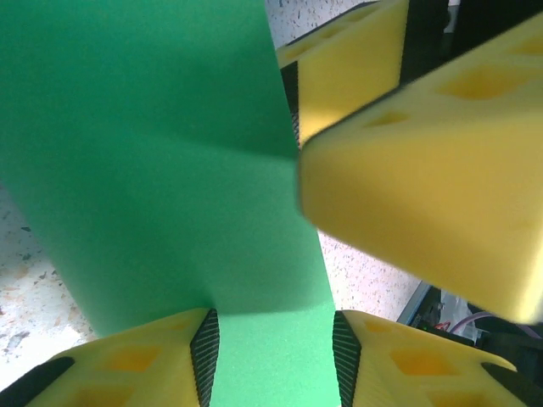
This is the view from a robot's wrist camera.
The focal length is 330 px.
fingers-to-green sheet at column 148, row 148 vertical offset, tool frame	Up: 0.050 m.
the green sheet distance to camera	0.075 m.
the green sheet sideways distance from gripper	Left: 0.029 m.
